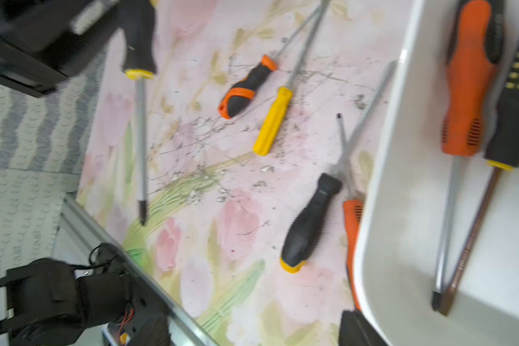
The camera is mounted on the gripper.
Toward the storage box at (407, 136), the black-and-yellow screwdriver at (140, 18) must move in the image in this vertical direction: down.
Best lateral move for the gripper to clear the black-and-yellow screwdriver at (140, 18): right.
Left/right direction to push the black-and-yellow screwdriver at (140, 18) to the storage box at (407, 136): right.
